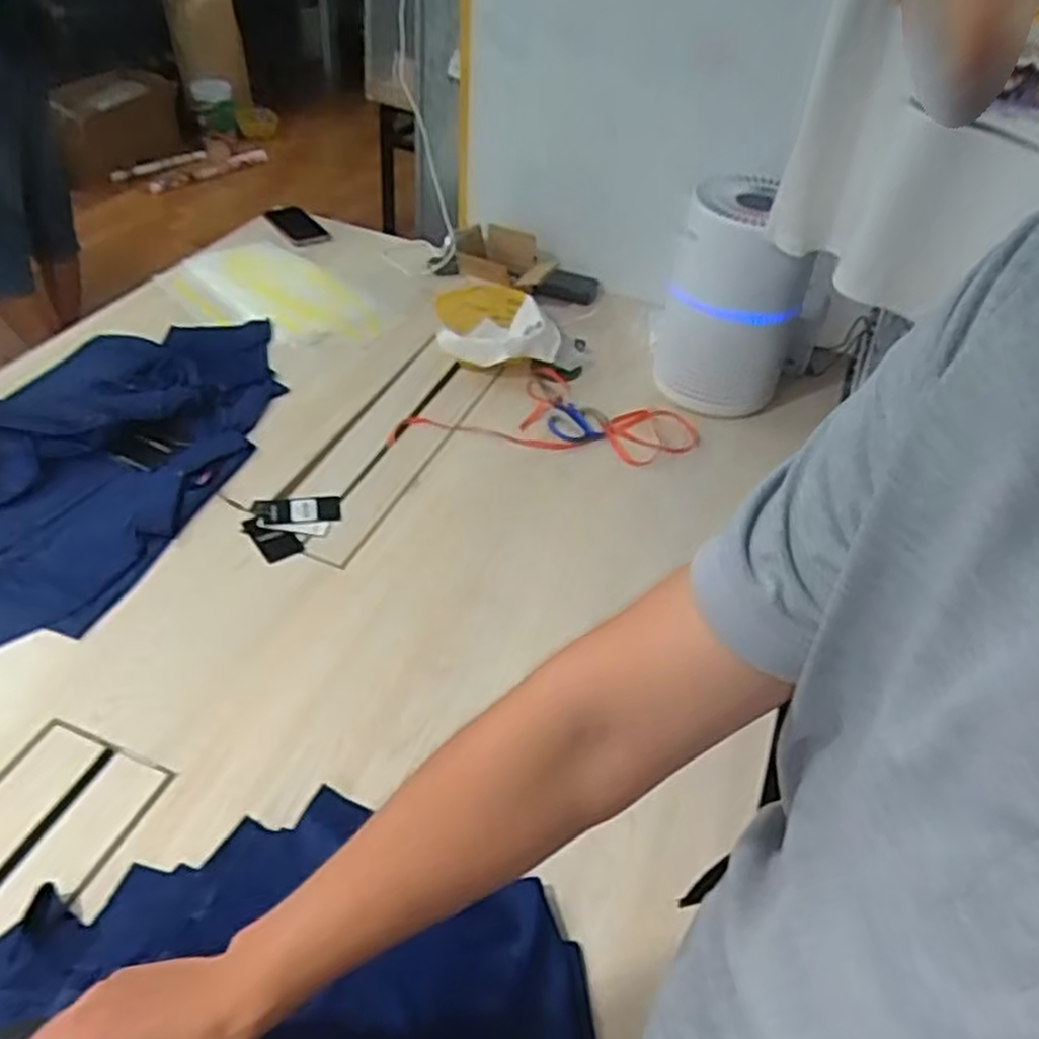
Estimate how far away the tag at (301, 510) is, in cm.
106.6
